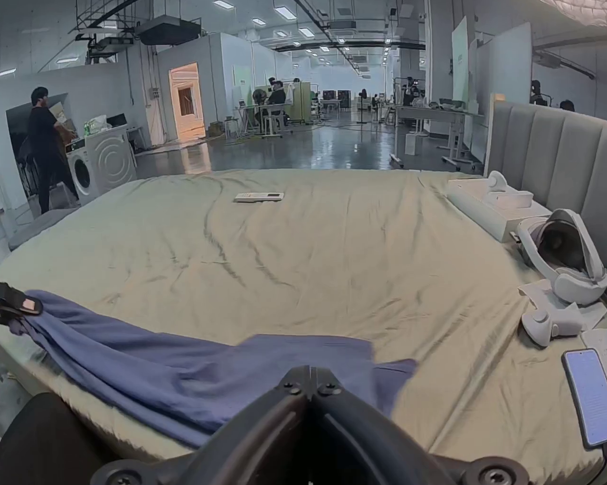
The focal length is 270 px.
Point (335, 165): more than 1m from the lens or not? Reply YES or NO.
YES.
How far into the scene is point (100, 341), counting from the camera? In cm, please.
Its depth is about 33cm.
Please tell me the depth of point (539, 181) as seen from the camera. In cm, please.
I'd estimate 59cm.
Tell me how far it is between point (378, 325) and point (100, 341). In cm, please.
Approximately 43cm.
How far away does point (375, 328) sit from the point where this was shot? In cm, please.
It's 36cm away.
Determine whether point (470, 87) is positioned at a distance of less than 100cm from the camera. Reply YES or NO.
NO.
